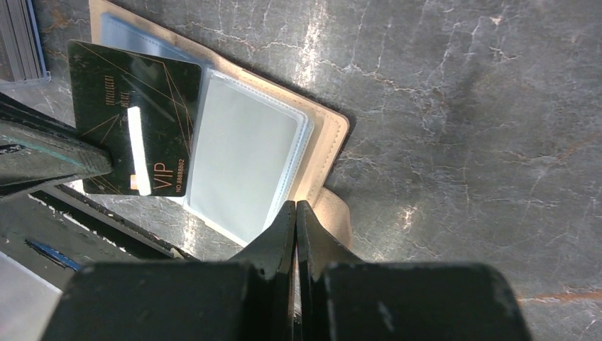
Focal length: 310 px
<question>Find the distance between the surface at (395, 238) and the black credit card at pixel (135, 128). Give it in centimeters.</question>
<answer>14.4</answer>
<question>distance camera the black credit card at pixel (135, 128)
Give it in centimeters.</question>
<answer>15.4</answer>
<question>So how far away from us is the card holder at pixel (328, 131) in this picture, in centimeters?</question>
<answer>14.5</answer>
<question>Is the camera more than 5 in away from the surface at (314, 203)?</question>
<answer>Yes</answer>
